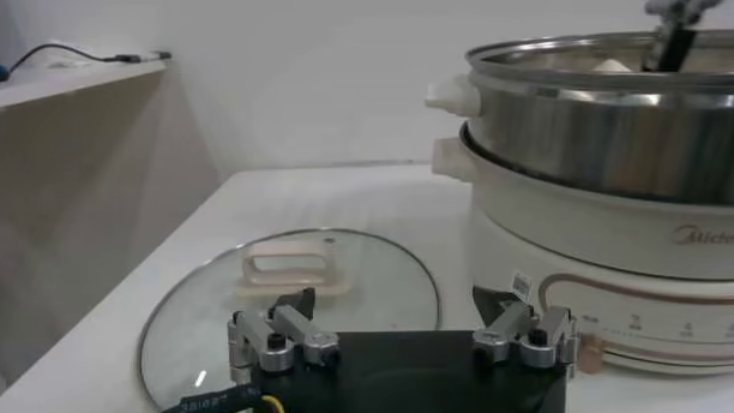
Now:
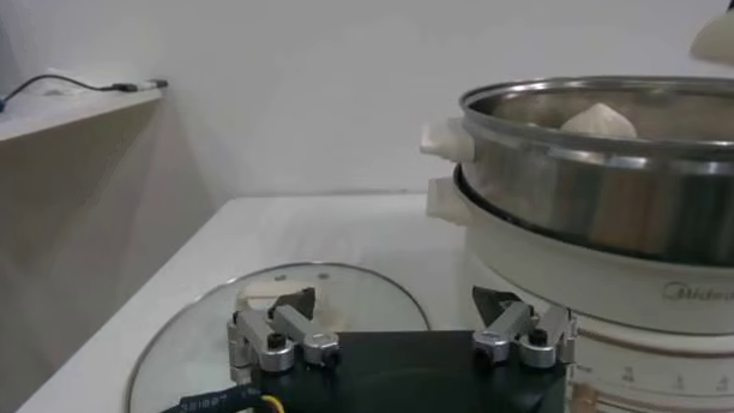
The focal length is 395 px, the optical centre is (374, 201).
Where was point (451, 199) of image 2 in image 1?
[456, 156]
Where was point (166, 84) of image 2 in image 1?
[169, 56]
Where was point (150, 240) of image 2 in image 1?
[158, 214]
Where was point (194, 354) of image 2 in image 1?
[203, 314]
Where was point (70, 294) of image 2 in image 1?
[81, 269]
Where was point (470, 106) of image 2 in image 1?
[477, 60]
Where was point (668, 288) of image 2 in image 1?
[679, 232]
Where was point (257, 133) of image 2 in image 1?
[261, 104]
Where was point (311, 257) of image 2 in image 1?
[317, 224]
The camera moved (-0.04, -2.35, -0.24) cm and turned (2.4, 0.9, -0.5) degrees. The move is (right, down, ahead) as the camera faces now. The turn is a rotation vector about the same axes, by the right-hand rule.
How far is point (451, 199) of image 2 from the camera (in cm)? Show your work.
Same point in image 1: (456, 156)
Lens distortion: small
Corrected for the turn = (456, 156) rotated by (-2.4, -0.9, 0.5) degrees = (450, 173)
Disparity in y = 173 - 199 = -26 px
Pixels from centre = 173 - 201 = -28 px
Depth = (focal length · move down - pixels from centre · move ahead) / disparity = (395 · (-2.35) - (-28) · (-0.24)) / (-26) = (-928.25 - 6.72) / (-26) = -934.97 / (-26) = 36.0 cm
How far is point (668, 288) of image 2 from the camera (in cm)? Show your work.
Same point in image 1: (679, 232)
Lens distortion: small
Corrected for the turn = (679, 232) rotated by (-2.4, -0.9, 0.5) degrees = (670, 251)
Disparity in y = 251 - 288 = -37 px
Pixels from centre = 251 - 201 = 50 px
Depth = (focal length · move down - pixels from centre · move ahead) / disparity = (395 · (-2.35) - 50 · (-0.24)) / (-37) = (-928.25 - (-12)) / (-37) = -916.25 / (-37) = 24.8 cm
